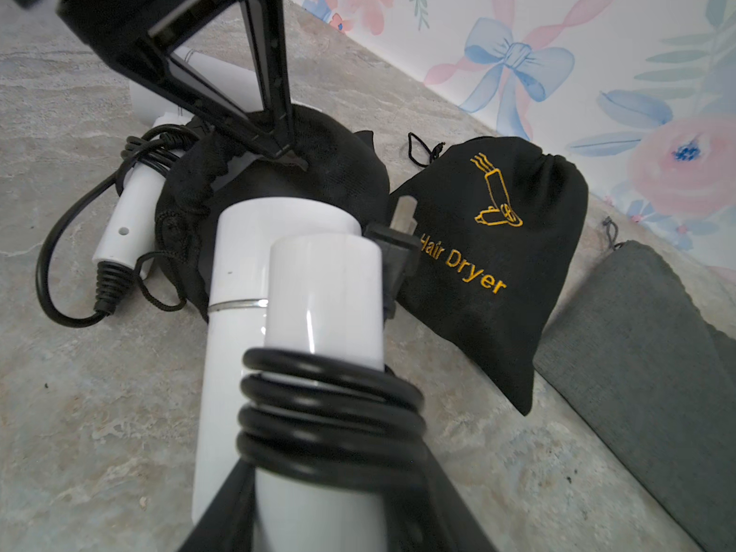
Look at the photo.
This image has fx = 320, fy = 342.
Estimate the true distance between the white hair dryer near x=299, y=286 and the surface at x=384, y=77. A rough figure will do.
=> 52 centimeters
Please identify which of the white hair dryer near x=299, y=286 and the surface at x=167, y=467 is nearest the camera.
=> the white hair dryer near x=299, y=286
How far does the surface at x=664, y=496 lie from the point of view of this shot? A rough figure will do.
=> 30 centimeters
Need to know if the surface at x=301, y=413 is further from the camera than the surface at x=384, y=77.
=> no
Which is nearer to us in this shot, the surface at x=493, y=107 or the surface at x=260, y=430?
=> the surface at x=260, y=430
quick q: the surface at x=136, y=305 under 40 centimeters from the cam?
=> yes
How far is the surface at x=167, y=467 to the surface at x=136, y=305? A rough figure will do.
=> 11 centimeters
